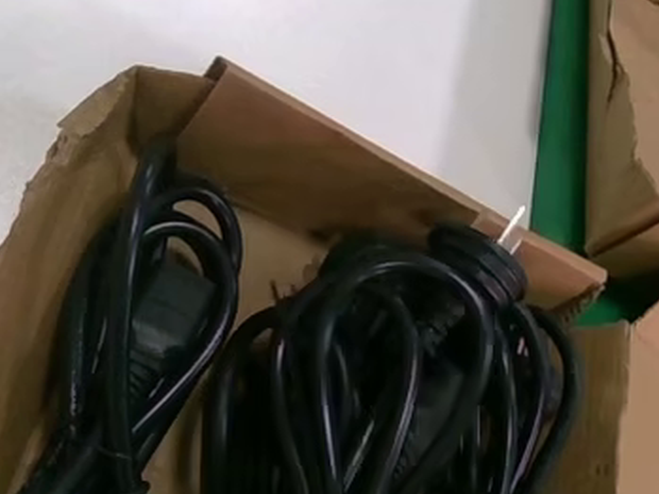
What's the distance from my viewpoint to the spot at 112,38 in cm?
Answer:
Approximately 28.3 centimetres
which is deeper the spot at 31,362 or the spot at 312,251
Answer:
The spot at 312,251
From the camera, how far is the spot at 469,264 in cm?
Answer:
Approximately 23.0 centimetres
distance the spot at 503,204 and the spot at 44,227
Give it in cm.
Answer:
Approximately 22.0 centimetres
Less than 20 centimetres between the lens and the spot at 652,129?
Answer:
Nope
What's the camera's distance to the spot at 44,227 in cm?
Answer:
Approximately 21.0 centimetres
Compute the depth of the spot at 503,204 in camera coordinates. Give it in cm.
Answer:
Approximately 35.5 centimetres
